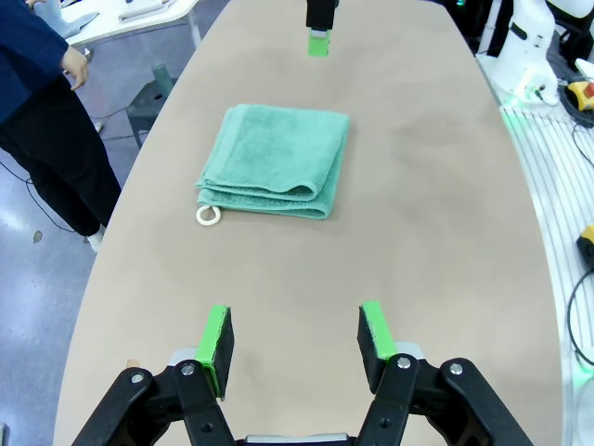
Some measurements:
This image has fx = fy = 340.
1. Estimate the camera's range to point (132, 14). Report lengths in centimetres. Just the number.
79.6
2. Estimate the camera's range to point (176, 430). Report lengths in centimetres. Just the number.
29.3
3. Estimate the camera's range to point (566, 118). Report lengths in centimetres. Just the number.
67.5
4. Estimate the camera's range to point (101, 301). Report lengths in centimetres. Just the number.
36.9
